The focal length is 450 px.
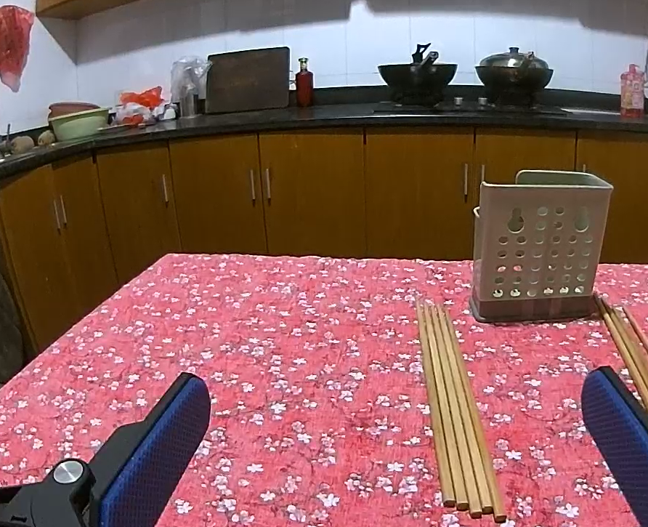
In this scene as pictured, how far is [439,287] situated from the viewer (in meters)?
0.512

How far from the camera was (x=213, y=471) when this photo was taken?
27.5cm

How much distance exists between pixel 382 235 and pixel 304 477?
138.6 centimetres

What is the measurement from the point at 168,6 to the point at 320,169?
136.0cm

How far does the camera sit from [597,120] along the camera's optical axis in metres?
1.341

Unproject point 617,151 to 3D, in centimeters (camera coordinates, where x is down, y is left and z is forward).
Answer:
(-40.7, -105.2, 133.9)

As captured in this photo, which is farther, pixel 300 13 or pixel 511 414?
pixel 300 13

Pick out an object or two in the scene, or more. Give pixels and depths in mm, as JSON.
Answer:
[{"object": "table", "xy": [267, 355], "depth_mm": 408}, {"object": "beige perforated utensil holder", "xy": [540, 246], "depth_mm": 394}]

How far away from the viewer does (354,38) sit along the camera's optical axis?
188.7cm

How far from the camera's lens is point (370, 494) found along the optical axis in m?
0.251

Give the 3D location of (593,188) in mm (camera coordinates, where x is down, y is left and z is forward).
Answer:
(-70, -251, 362)

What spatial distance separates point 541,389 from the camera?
1.049 feet

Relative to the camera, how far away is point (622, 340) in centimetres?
35.8

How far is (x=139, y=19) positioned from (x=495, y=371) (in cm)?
246.1

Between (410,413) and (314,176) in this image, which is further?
(314,176)

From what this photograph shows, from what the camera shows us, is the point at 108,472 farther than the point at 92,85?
No

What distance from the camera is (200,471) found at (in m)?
0.275

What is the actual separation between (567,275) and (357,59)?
5.881 feet
